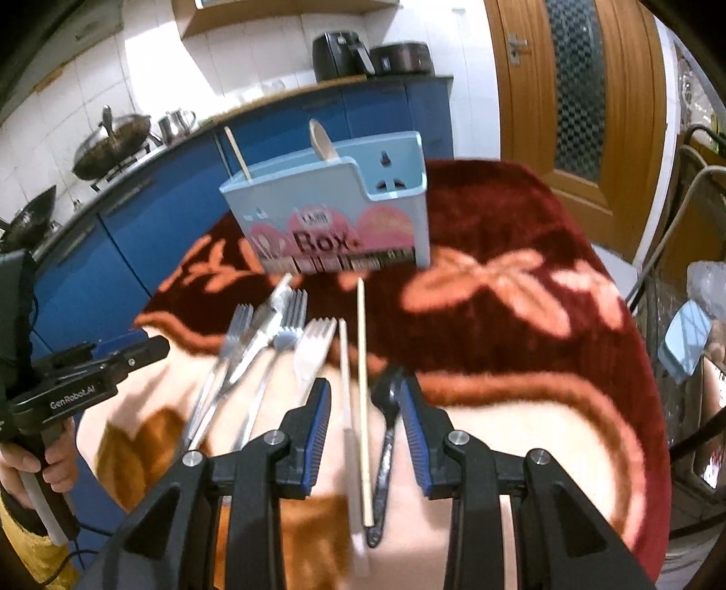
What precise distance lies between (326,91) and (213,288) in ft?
2.729

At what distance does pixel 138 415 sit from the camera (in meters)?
0.192

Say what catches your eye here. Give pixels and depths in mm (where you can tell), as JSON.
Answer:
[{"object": "air fryer", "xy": [337, 49]}, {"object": "wooden door", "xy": [576, 81]}, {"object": "chopstick", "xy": [361, 385], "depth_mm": 175}]

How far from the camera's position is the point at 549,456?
6.3 cm

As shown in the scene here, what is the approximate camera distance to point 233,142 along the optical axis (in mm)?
238

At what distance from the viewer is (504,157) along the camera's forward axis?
1.173 metres

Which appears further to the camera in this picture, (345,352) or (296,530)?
(345,352)

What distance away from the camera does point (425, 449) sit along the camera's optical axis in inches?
3.05

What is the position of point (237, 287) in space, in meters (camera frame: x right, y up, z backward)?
(-0.138, 0.030, -0.282)

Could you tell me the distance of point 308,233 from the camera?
9.53 inches

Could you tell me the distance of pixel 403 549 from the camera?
0.345ft

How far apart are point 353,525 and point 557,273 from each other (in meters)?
0.257

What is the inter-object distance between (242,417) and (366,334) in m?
0.111

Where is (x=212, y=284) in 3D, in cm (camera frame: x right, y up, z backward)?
(-18.3, 3.7, -30.1)

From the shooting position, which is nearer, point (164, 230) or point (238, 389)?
point (238, 389)

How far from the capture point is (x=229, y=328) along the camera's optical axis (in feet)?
0.797

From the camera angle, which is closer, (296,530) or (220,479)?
(220,479)

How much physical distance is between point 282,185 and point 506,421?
24.0 centimetres
